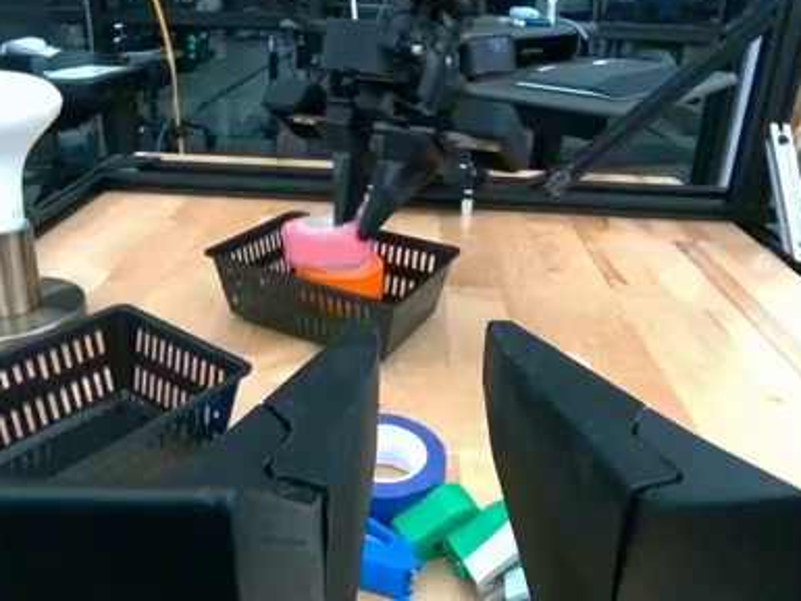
**Question:** Towing the orange roll at 363,279 and the green roll at 435,516 away from the lens together, is the orange roll at 363,279 the trailing one?
(1) no
(2) yes
**Answer:** (1)

**Question:** Tearing strips off a print of this image starting at its top, which of the orange roll at 363,279 or the green roll at 435,516 is torn away first?
(1) the orange roll
(2) the green roll
**Answer:** (1)

**Question:** Were the black basket at 90,406 exchanged with an item placed at the very middle of the picture, in which direction, right or left, would the black basket at 90,406 be carried?
(1) right
(2) left
**Answer:** (1)

**Question:** Using screen coordinates where y increases downward, is the dy needed to move a cursor from the orange roll at 363,279 to the green roll at 435,516 positive or negative?
(1) negative
(2) positive
**Answer:** (2)

